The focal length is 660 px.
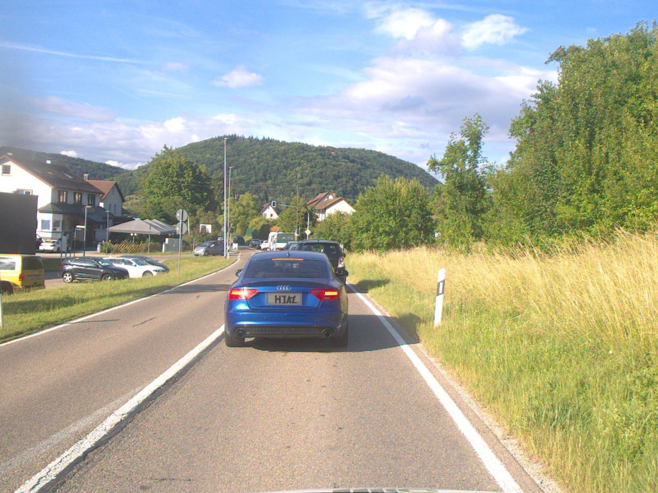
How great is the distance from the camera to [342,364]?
27.8 feet

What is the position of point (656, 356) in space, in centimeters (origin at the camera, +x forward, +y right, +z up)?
(713, 356, -114)

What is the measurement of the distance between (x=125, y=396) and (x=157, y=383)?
0.51 metres

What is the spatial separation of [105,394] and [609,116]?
51.8 feet

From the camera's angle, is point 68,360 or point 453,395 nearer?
point 453,395

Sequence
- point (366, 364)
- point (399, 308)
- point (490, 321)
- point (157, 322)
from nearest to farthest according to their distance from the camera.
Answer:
point (366, 364) < point (490, 321) < point (157, 322) < point (399, 308)

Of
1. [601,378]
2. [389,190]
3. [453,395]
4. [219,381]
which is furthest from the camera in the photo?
[389,190]

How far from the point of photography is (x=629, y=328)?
321 inches

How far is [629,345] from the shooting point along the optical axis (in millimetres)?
7617

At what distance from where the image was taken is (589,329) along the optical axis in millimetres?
8676

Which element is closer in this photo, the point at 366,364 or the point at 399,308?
the point at 366,364

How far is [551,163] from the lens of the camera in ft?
61.4

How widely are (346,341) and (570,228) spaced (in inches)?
440

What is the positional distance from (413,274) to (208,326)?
42.8 ft

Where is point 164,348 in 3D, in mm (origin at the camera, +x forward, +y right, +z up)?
(9767, -2400, -1411)

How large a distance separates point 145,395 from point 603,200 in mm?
13039

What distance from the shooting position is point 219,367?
8247 mm

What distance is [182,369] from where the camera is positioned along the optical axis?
8143 millimetres

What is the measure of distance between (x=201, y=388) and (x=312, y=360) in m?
2.09

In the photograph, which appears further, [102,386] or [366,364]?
[366,364]

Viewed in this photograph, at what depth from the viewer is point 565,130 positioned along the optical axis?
62.1 ft

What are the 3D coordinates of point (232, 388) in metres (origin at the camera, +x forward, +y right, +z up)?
(7.17, -1.04, -1.45)

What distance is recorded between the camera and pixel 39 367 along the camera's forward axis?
26.7 feet
